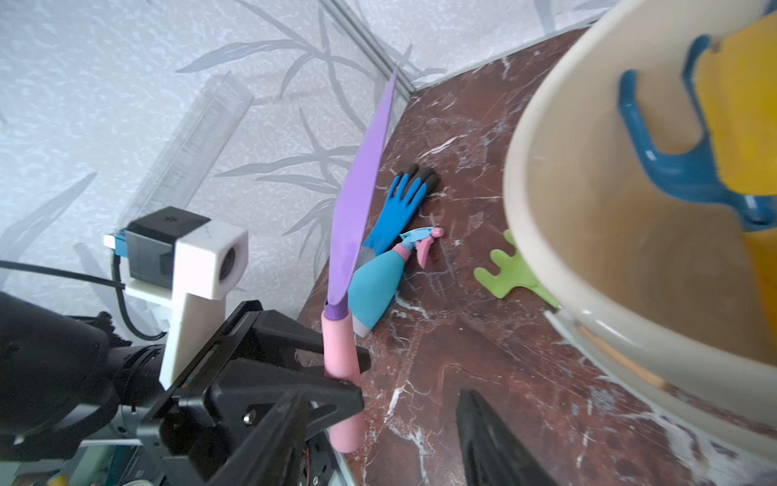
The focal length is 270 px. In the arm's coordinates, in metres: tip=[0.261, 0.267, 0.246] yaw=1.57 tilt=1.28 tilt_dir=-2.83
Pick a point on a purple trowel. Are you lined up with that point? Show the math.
Purple trowel: at (352, 208)
Going straight down, the gripper lands at: (589, 449)
Error right in the picture ~ 0.005 m (measured parallel to the ground, though from here the point appears left of the landing spot)
Error up in the picture ~ 0.069 m
Picture right, in the arm's axes = (cos(yaw), sin(yaw)) = (cos(1.57), sin(1.57)) = (0.001, 1.000)
Picture up, in the arm's axes = (-sin(yaw), cos(yaw)) = (-1.000, 0.001)
Move = error right * picture right + error up * picture up = 0.005 * (0.001, 1.000) + 0.069 * (-1.000, 0.001) = (-0.069, 0.005) m
Target = tip + move = (0.261, 0.267) + (-0.069, 0.005) = (0.192, 0.272) m
Distance to move = sqrt((-0.069)**2 + 0.005**2) = 0.069 m
Lined up (within 0.02 m)? 0.069 >= 0.02, so no
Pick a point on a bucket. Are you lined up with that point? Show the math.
Bucket: at (640, 260)
Going straight down, the gripper lands at: (589, 449)
Error right in the picture ~ 0.097 m
Error up in the picture ~ 0.129 m
Picture right, in the arm's axes = (cos(yaw), sin(yaw)) = (cos(1.57), sin(1.57)) = (0.001, 1.000)
Picture up, in the arm's axes = (-sin(yaw), cos(yaw)) = (-1.000, 0.001)
Move = error right * picture right + error up * picture up = 0.097 * (0.001, 1.000) + 0.129 * (-1.000, 0.001) = (-0.129, 0.097) m
Target = tip + move = (0.261, 0.267) + (-0.129, 0.097) = (0.132, 0.364) m
Distance to move = sqrt((-0.129)**2 + 0.097**2) = 0.161 m
Lined up (within 0.02 m)? 0.161 >= 0.02, so no
